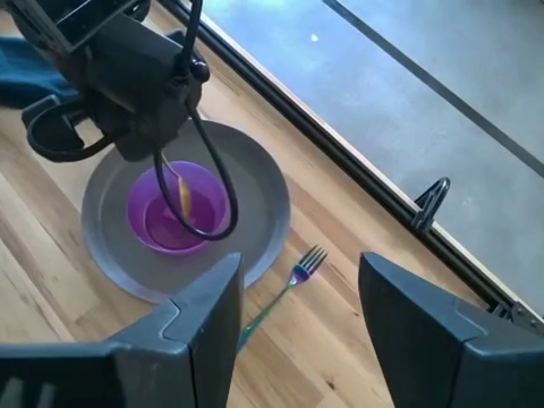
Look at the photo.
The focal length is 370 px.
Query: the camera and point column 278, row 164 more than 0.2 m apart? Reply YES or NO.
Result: YES
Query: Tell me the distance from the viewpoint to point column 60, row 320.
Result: 0.413 m
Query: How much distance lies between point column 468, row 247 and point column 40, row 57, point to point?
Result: 1.603 m
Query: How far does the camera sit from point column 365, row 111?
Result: 1.803 m
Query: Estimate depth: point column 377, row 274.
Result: 0.090 m
